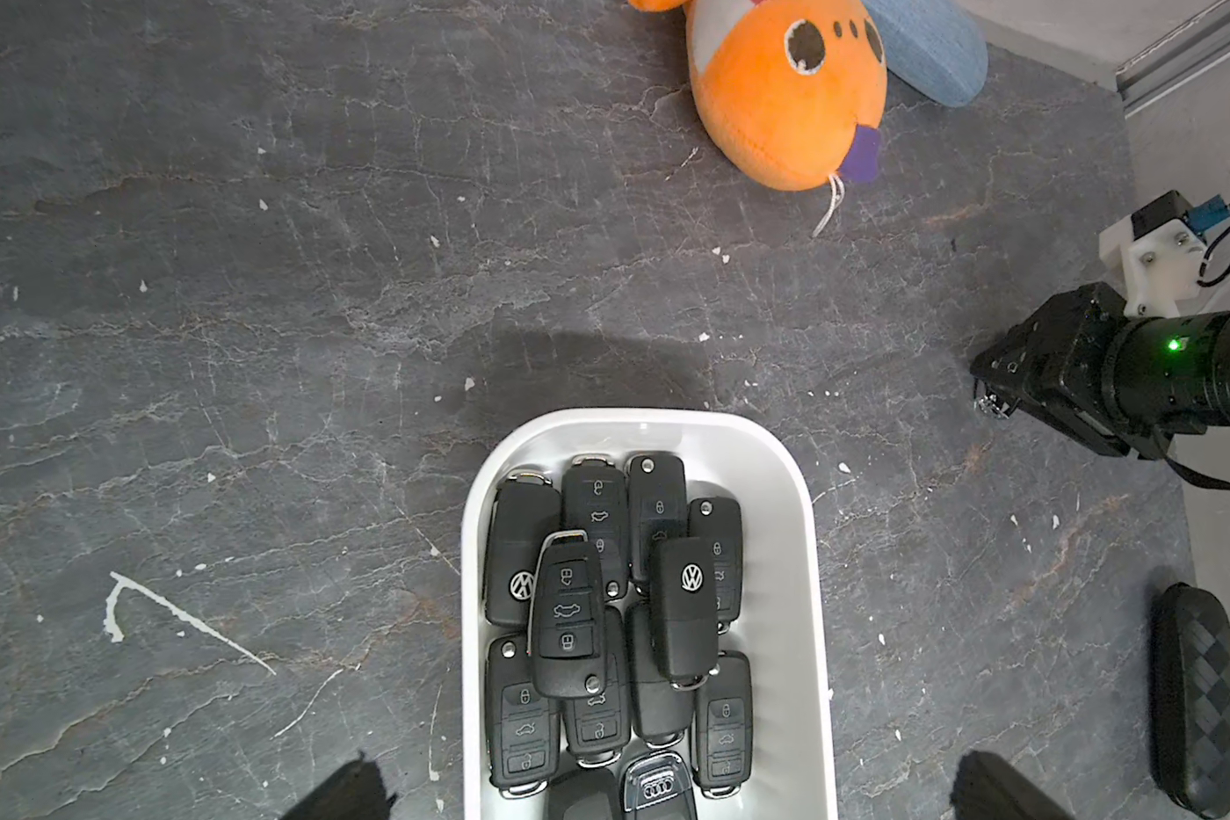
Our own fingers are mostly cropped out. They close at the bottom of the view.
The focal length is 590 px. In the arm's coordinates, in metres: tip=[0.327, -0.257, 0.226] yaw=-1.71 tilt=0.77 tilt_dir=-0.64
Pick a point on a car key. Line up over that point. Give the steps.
Car key: pixel (522, 719)
Going straight down, the gripper lands at: (492, 661)
Gap right in the picture ~ 0.015 m
Gap up in the picture ~ -0.024 m
Picture right, in the arm's axes = (cos(yaw), sin(yaw)) = (cos(-1.71), sin(-1.71)) = (-0.139, -0.990)
Picture up, in the arm's axes = (-sin(yaw), cos(yaw)) = (0.990, -0.139)
Move = gap right * picture right + gap up * picture up = 0.015 * (-0.139, -0.990) + (-0.024) * (0.990, -0.139) = (-0.026, -0.012) m
New position = tip + move = (0.327, -0.257) + (-0.026, -0.012) = (0.301, -0.269) m
Distance to move = sqrt((-0.026)**2 + (-0.012)**2) = 0.029 m
Already lined up (within 0.02 m)? 0.029 >= 0.02, so no
